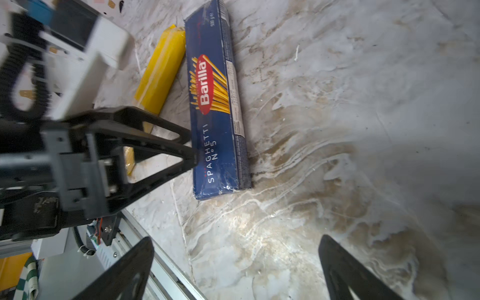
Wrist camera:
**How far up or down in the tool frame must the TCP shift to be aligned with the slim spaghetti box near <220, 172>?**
2.0 centimetres down

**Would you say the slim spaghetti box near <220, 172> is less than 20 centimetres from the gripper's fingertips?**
yes

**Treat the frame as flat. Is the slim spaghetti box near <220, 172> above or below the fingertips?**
above

